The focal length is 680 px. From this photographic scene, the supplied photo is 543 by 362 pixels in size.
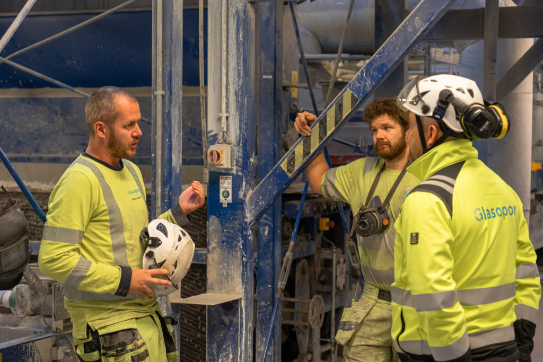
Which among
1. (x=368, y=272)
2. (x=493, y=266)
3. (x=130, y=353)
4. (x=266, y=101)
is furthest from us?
(x=266, y=101)

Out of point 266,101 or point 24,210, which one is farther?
point 24,210

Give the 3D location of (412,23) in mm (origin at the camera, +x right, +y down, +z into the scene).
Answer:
(655, -735, 3146)

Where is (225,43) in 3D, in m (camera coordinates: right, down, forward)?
(-0.25, -0.75, 3.69)

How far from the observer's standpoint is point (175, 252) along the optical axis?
3.07 metres

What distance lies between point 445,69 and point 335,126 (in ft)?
63.9

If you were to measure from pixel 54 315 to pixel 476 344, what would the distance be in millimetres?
2758

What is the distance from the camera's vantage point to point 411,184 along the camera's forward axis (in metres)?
3.50

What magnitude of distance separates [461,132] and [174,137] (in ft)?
6.91

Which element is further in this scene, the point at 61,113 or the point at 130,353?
the point at 61,113

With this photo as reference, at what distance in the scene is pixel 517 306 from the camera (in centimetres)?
279

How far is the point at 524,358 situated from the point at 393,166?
1.22m

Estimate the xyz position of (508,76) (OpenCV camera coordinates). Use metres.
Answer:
(2.20, -0.97, 6.28)

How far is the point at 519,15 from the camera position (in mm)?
6031

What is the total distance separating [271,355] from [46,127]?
343cm

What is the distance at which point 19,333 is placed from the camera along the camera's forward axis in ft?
18.8

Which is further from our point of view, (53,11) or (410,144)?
(53,11)

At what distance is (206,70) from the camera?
18.6ft

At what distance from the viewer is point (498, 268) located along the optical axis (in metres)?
2.47

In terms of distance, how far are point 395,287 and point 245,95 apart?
1.58 m

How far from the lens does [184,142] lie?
6031mm

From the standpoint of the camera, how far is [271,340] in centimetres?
448

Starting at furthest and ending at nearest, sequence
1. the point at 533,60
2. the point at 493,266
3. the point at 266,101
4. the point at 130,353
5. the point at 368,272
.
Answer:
the point at 533,60
the point at 266,101
the point at 368,272
the point at 130,353
the point at 493,266
